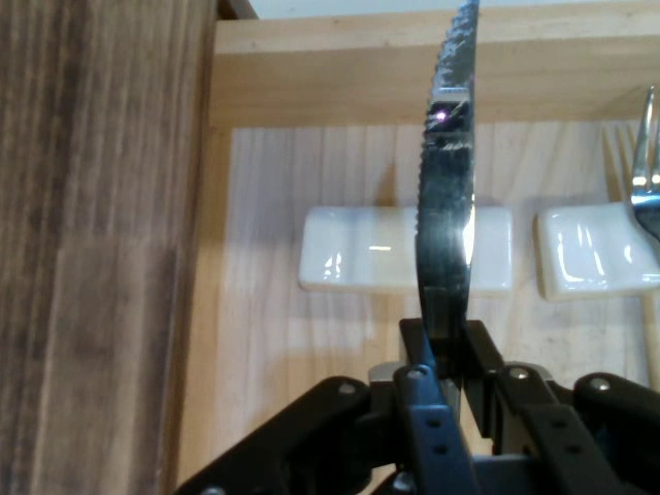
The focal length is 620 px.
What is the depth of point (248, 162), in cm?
35.1
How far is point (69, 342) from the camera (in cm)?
23.5
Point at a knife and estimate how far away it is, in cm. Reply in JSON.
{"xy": [446, 201], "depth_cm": 16.1}
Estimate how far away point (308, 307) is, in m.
0.330
